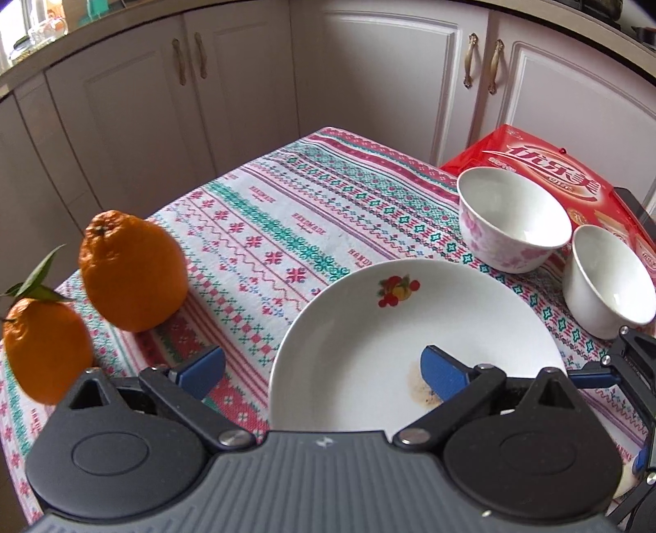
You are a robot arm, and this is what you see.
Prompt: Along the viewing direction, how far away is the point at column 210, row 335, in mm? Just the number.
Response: 206

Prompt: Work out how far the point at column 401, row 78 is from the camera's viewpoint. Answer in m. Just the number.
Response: 0.677

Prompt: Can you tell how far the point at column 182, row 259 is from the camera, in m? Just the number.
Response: 0.208

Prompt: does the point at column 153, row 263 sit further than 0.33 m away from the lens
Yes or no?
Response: No

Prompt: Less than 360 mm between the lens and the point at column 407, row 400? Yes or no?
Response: Yes

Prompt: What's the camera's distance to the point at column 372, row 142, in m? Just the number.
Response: 0.380

